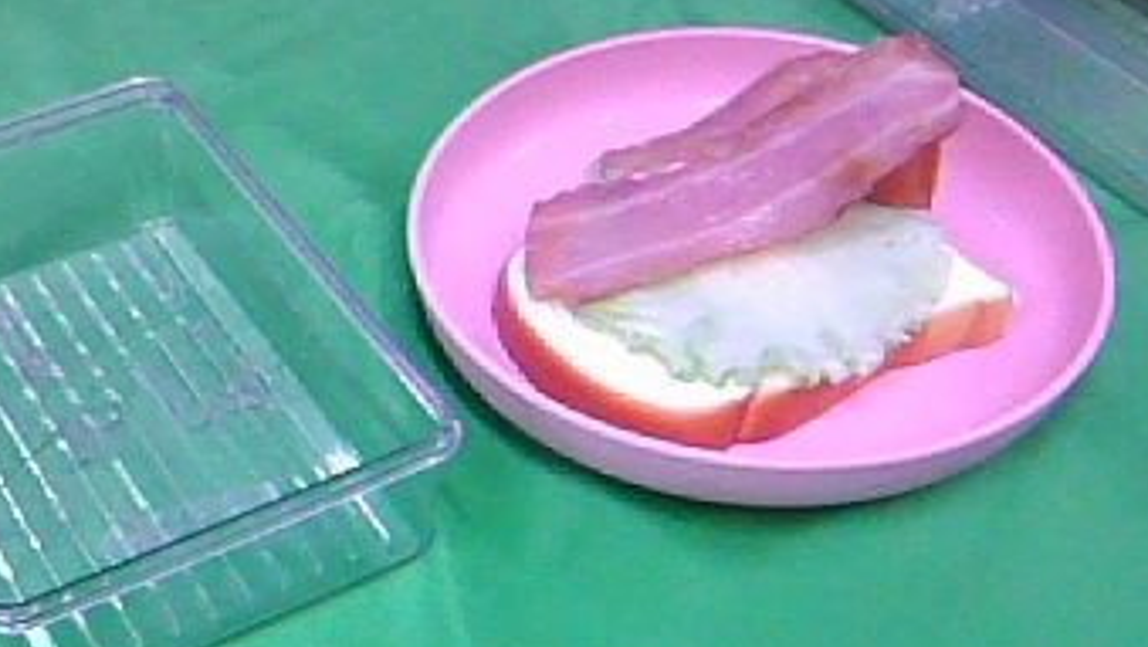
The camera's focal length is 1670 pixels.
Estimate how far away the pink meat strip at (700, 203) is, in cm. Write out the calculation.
True size ≈ 14.4 cm
Opposite edges: (531, 286), (958, 78)
Size in pixels = √((958 − 531)² + (286 − 78)²) = 475 px
Depth = focal length × true size ÷ size in pixels = 1670 × 14.4 ÷ 475 = 50.6 cm
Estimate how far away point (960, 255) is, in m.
0.517
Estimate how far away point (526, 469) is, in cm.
49.0
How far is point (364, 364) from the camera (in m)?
0.470
